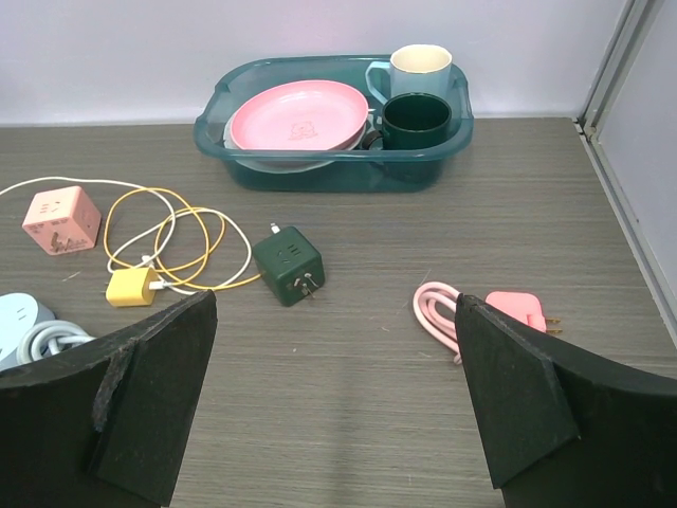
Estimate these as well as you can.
After a 90-degree counterclockwise rotation of the image, is the pink cube @ (60, 219) positioned above or below the dark green adapter? -> below
Scanning the image from left to right, is the yellow plug passed before the dark green adapter? -> yes
From the point of view of a person staring straight into this camera, is the yellow plug toward their right or left? -> right
